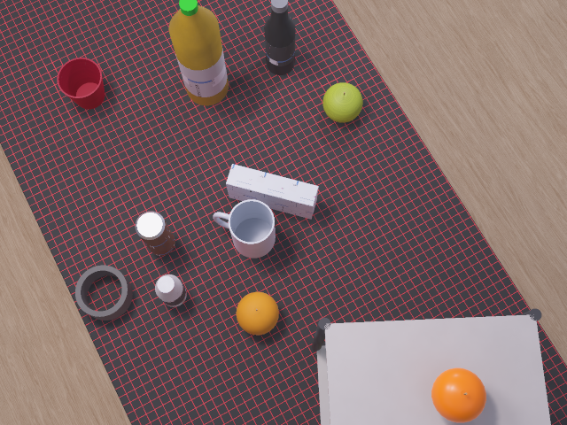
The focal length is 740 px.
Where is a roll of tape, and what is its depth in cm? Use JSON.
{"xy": [90, 279], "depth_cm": 139.0}
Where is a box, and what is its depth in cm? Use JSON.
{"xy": [272, 190], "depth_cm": 137.0}
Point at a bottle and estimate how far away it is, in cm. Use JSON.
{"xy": [171, 290], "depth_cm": 130.8}
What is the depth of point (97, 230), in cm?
144.1
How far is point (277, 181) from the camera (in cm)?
137.5
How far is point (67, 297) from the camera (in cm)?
220.7
